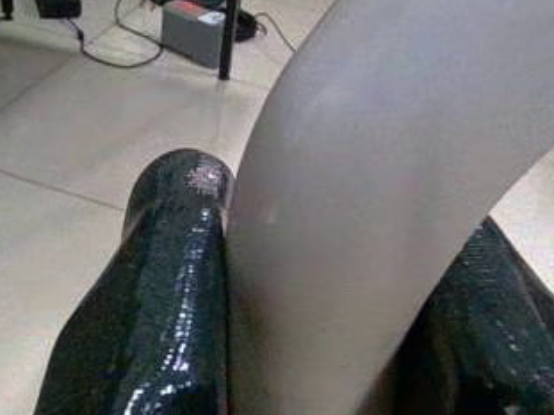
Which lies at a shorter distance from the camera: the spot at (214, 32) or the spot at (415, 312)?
spot at (415, 312)

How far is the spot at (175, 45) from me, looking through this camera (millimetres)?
1494

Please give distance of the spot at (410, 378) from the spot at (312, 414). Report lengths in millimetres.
10

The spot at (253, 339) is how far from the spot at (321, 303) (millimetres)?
10

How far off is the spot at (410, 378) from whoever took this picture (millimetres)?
68

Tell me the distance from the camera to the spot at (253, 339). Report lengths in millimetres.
71

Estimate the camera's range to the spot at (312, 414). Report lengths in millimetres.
72

